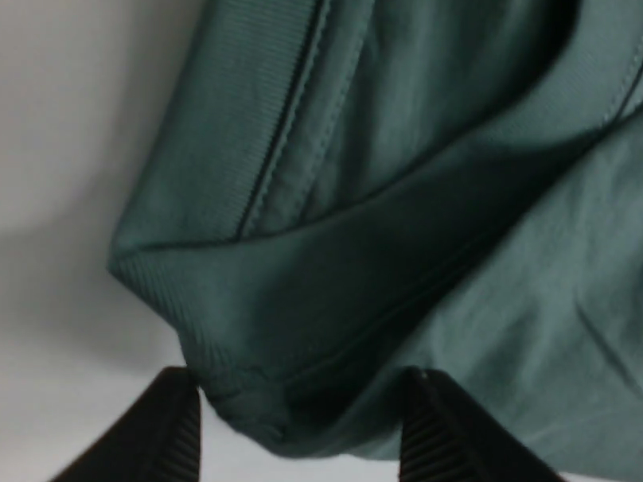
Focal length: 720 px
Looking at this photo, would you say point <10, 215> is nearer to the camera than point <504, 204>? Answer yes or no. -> Yes
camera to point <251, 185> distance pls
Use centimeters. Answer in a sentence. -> Point <251, 185> has a depth from the camera of 12.4 cm.
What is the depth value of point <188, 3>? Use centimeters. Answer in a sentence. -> The z-distance from the camera to point <188, 3> is 11.5 cm.
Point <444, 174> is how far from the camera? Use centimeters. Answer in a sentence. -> Measured from the camera, point <444, 174> is 13.5 cm away.
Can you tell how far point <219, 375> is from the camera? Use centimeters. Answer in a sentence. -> Point <219, 375> has a depth from the camera of 13.0 cm.
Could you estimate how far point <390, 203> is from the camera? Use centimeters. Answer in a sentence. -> The range from the camera to point <390, 203> is 13.3 cm.
